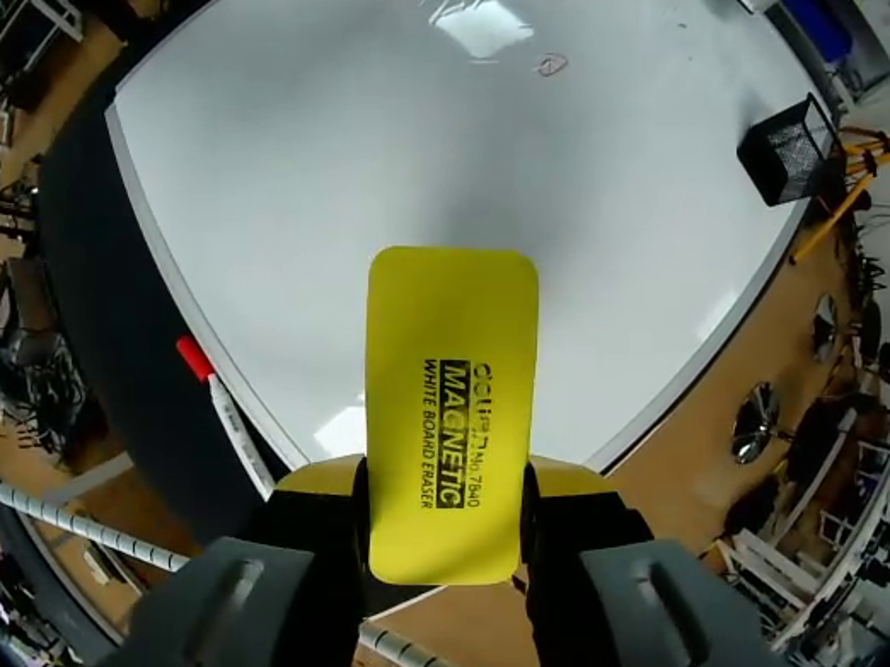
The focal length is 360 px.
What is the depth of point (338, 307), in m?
0.229
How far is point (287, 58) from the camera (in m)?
0.227
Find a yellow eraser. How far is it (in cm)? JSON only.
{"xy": [454, 313], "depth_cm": 9.2}
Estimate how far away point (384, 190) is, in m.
0.231
